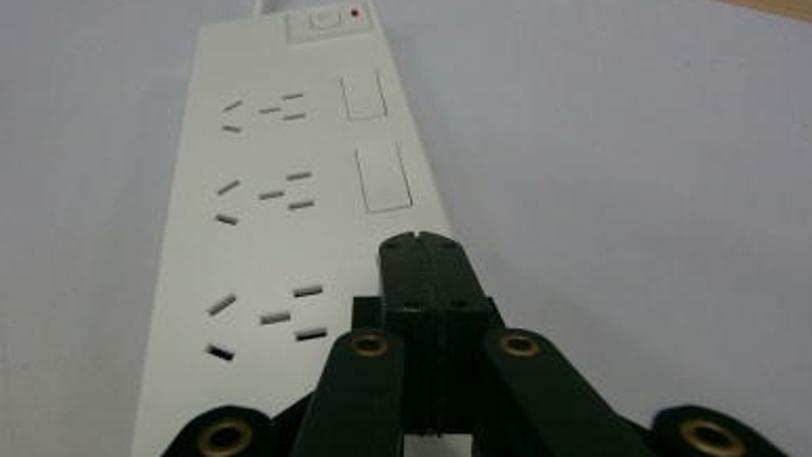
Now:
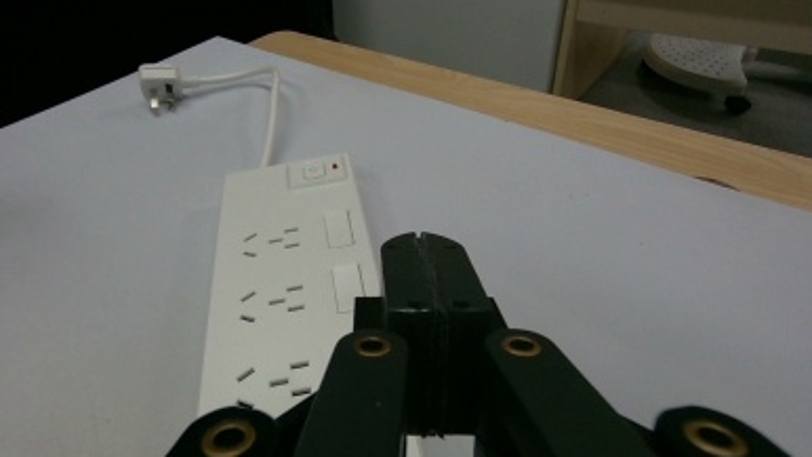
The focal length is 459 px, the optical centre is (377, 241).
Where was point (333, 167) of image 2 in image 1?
[352, 14]
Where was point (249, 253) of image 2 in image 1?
[230, 128]
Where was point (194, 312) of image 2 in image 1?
[156, 214]
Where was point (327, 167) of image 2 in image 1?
[343, 14]
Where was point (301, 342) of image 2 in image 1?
[310, 256]
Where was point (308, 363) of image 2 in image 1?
[320, 289]
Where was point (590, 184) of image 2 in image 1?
[714, 48]
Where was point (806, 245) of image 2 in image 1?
out of view
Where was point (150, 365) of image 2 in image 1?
[90, 286]
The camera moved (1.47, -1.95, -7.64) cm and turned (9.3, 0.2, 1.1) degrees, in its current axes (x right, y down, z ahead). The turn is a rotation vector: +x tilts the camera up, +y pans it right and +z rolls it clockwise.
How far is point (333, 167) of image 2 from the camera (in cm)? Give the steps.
In image 1: (352, 14)
Lens distortion: small
Without the rotation = (352, 14) rotated by (-9.3, -0.2, -1.1) degrees = (349, 101)
Parallax in y = 101 - 167 = -66 px
Pixels from centre = 101 - 241 = -140 px
Depth = (focal length * move down - pixels from centre * move ahead) / parallax = (459 * (-1.95) - (-140) * (-7.64)) / (-66) = (-895.05 - 1069.6) / (-66) = -1964.65 / (-66) = 29.8 cm
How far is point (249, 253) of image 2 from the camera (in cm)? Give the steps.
In image 1: (230, 128)
Lens distortion: small
Without the rotation = (230, 128) rotated by (-9.3, -0.2, -1.1) degrees = (231, 207)
Parallax in y = 207 - 253 = -46 px
Pixels from centre = 207 - 241 = -34 px
Depth = (focal length * move down - pixels from centre * move ahead) / parallax = (459 * (-1.95) - (-34) * (-7.64)) / (-46) = (-895.05 - 259.76) / (-46) = -1154.81 / (-46) = 25.1 cm
